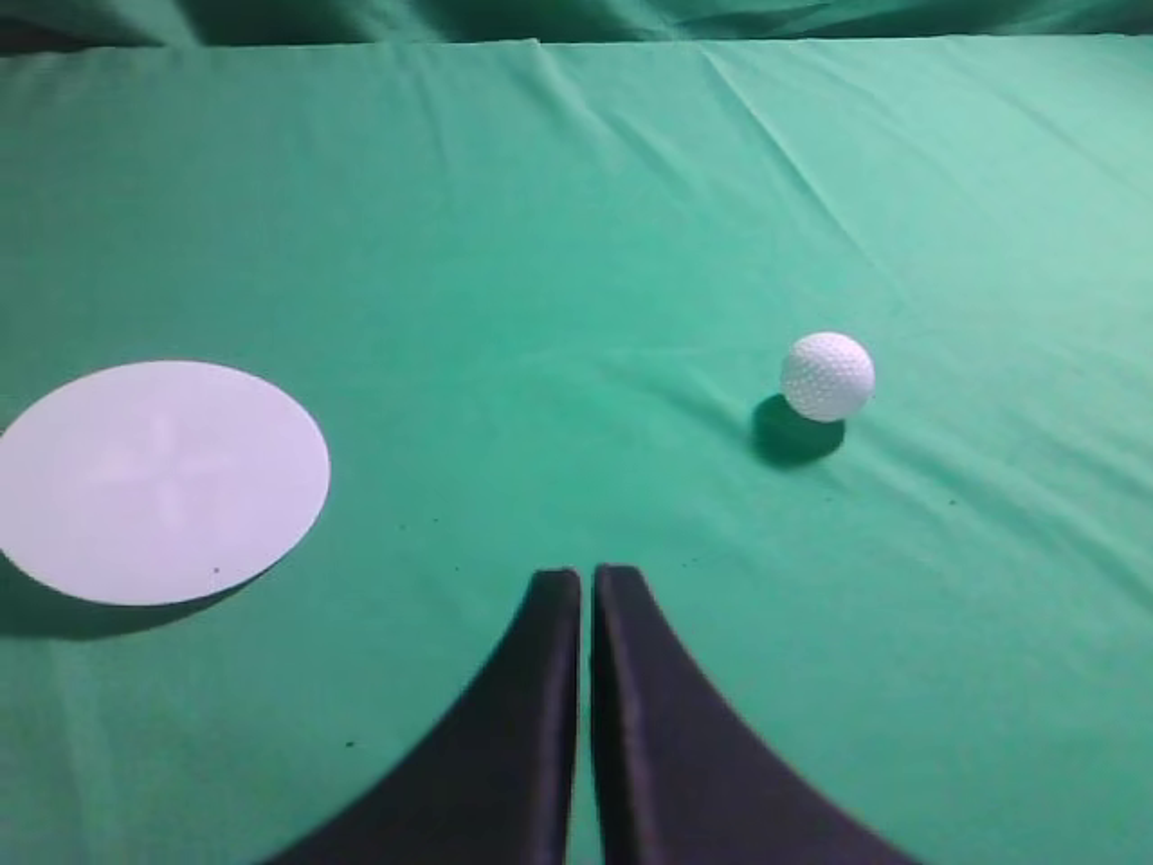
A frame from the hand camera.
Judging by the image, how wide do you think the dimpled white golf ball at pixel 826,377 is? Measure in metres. Roughly 0.038 metres.
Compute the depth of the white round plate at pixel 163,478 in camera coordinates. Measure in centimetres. That's 33.5 centimetres.
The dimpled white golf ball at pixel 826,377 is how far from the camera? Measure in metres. I'd estimate 0.377 metres.
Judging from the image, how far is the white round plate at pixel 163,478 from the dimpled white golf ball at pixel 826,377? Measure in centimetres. Best guess: 26.7 centimetres.
